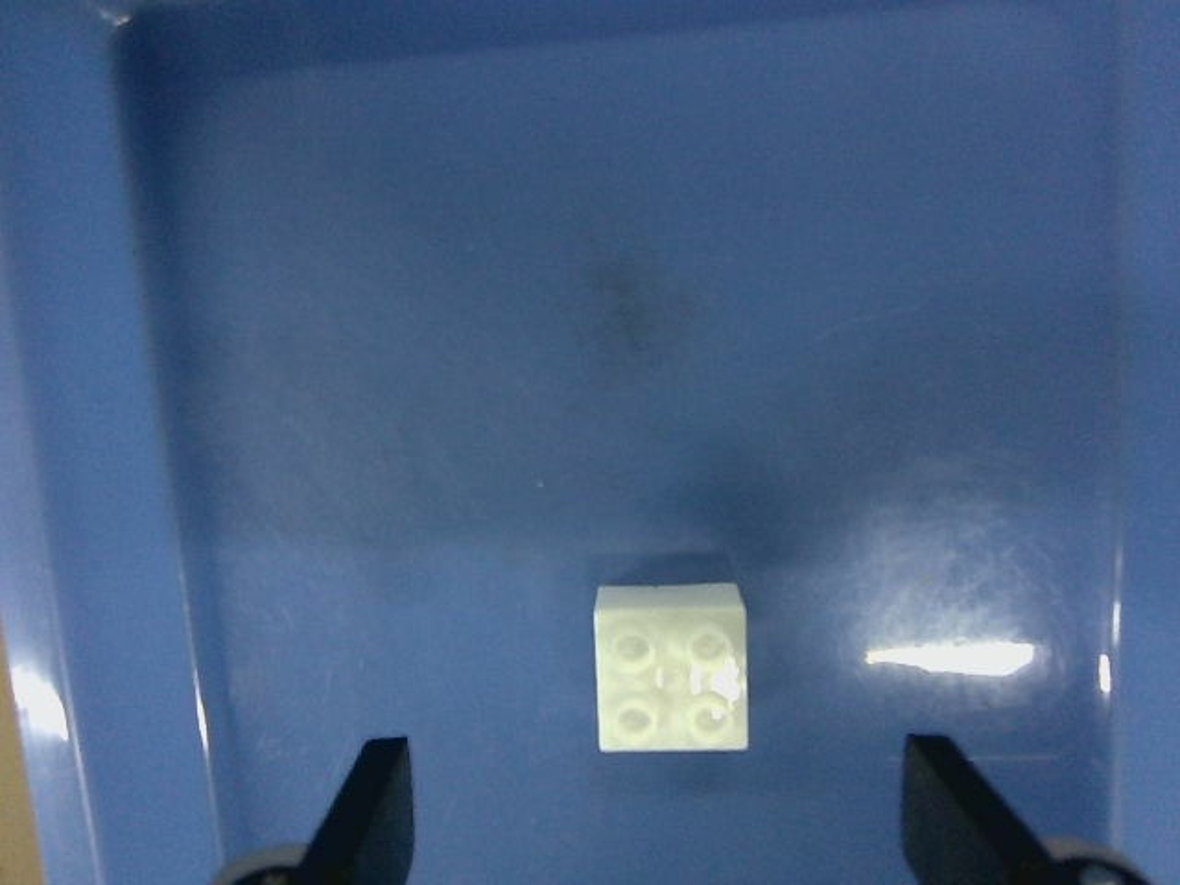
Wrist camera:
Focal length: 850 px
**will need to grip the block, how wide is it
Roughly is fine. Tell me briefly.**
Width-wise, the block comes in at 32 mm.

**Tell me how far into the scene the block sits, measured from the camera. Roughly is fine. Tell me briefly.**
The distance from the camera to the block is 185 mm.

